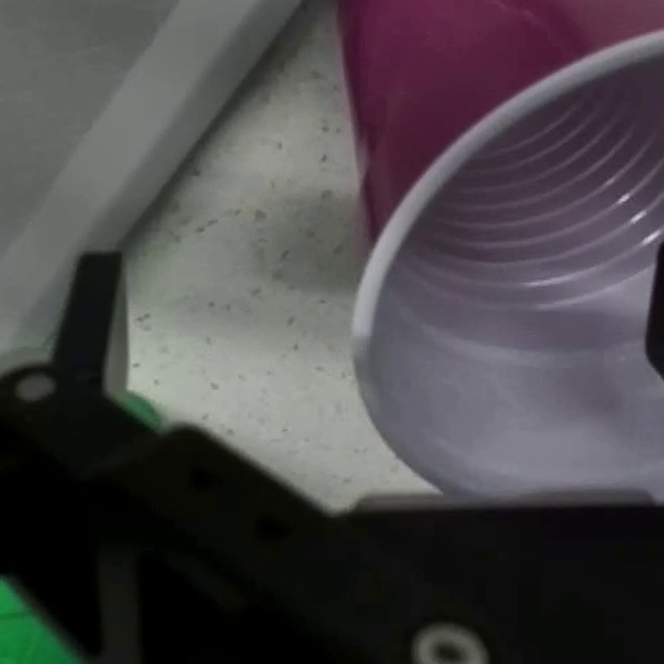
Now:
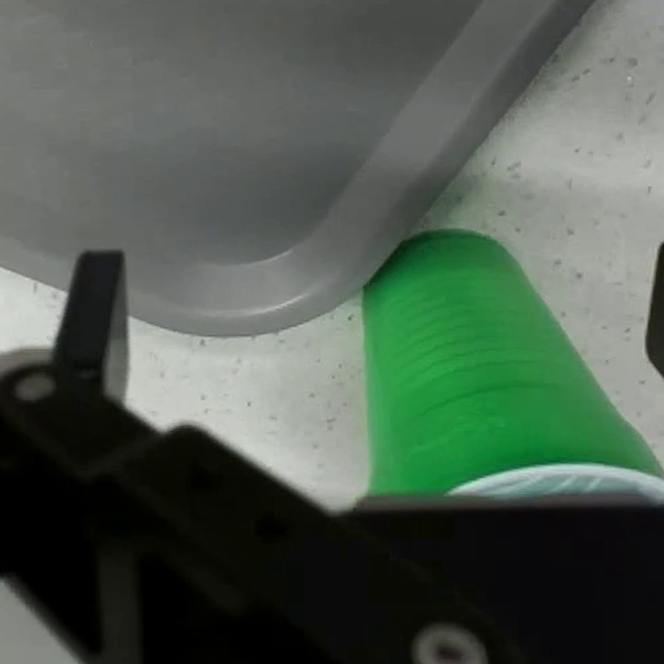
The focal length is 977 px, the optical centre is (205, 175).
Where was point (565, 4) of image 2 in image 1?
[169, 156]
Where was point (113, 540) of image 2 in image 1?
on the gripper
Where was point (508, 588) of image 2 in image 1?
on the gripper
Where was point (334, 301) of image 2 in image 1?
out of view
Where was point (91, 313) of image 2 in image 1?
on the gripper
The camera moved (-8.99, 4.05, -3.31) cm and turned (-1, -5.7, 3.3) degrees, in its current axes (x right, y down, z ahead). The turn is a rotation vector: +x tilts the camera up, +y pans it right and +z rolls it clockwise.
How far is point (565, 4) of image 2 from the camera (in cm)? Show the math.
In image 1: (169, 156)
Lens distortion: small
Without the rotation = (169, 156) rotated by (1, 5.7, -3.3) degrees = (265, 138)
Shift in x = 265 - 565 = -300 px
Pixels from centre = 265 - 205 = 60 px
Depth = (focal length * move right - pixels from centre * move ahead) / shift = (977 * (-8.99) - 60 * (-3.31)) / (-300) = (-8783.23 - (-198.6)) / (-300) = -8584.63 / (-300) = 28.6 cm
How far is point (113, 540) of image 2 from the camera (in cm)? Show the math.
In image 1: it moves with the camera, so can't triangulate
Depth ~ 9.2 cm
